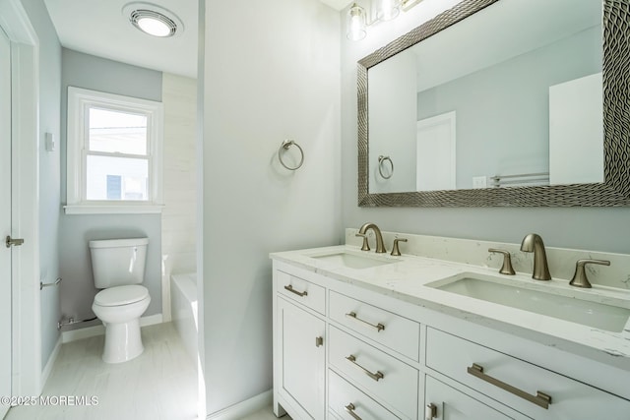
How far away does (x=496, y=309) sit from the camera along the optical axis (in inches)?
25.8

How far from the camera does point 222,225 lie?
1394 millimetres

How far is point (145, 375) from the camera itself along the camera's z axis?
182 centimetres

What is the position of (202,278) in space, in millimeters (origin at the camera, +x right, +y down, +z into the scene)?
(-578, 353, 1340)

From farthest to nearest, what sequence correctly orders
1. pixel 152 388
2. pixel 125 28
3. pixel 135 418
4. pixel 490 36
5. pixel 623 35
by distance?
pixel 125 28, pixel 152 388, pixel 135 418, pixel 490 36, pixel 623 35

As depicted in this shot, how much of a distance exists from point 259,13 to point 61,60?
201 centimetres

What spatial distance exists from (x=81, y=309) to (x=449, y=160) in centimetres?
314

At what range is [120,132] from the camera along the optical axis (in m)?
2.56

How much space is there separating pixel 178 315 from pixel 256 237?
1451mm

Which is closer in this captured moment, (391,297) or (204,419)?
(391,297)

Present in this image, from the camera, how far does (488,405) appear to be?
2.07 ft

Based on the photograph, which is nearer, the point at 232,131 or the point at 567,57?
the point at 567,57

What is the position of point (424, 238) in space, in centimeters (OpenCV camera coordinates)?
(56, 15, 134)

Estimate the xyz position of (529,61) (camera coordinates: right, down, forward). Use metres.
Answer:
(0.84, -0.58, 1.03)

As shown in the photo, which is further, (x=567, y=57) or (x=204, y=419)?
(x=204, y=419)

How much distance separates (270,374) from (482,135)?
169 cm

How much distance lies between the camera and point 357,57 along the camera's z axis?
1.75 metres

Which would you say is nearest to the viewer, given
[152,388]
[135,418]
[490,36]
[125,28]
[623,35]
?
[623,35]

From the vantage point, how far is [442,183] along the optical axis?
131 centimetres

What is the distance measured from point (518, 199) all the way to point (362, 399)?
972mm

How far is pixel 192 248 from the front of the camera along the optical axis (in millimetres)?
2812

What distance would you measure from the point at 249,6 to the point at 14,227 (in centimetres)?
181

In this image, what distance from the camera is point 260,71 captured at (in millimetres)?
1504
